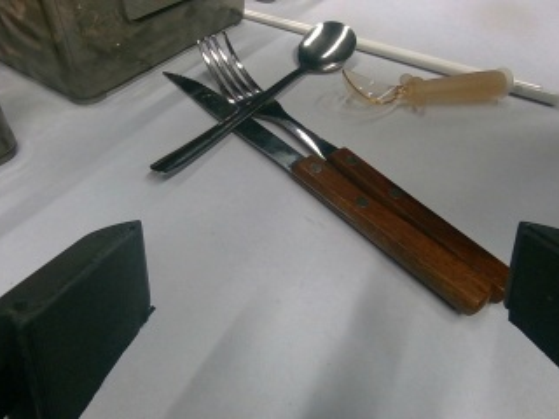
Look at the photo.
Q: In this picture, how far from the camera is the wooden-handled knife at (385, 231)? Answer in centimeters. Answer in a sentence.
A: The wooden-handled knife at (385, 231) has a depth from the camera of 15.5 cm.
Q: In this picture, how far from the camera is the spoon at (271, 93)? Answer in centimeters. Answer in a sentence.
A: The spoon at (271, 93) has a depth from the camera of 22.4 cm.
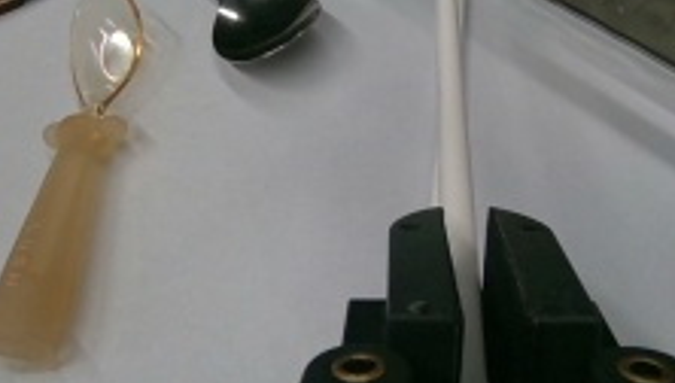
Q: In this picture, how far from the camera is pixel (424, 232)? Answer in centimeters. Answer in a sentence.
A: Pixel (424, 232) has a depth from the camera of 9.2 cm.
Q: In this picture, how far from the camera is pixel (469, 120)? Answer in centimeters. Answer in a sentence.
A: Pixel (469, 120) has a depth from the camera of 19.9 cm.
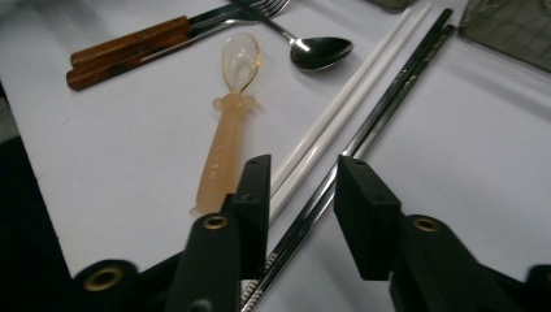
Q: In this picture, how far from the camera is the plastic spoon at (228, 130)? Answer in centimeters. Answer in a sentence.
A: The plastic spoon at (228, 130) has a depth from the camera of 16.1 cm.
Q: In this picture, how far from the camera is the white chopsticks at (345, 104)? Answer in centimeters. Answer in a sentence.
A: The white chopsticks at (345, 104) has a depth from the camera of 17.2 cm.
